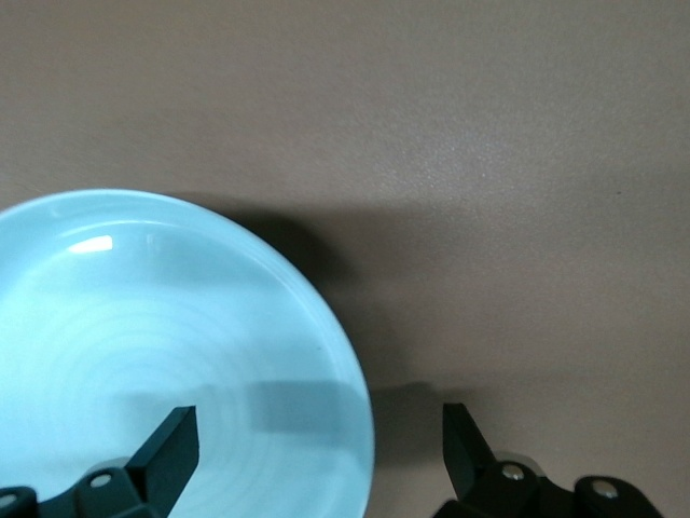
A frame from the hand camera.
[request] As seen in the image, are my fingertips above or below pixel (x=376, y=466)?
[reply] Above
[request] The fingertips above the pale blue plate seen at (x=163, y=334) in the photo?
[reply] No
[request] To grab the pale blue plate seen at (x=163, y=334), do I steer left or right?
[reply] Left
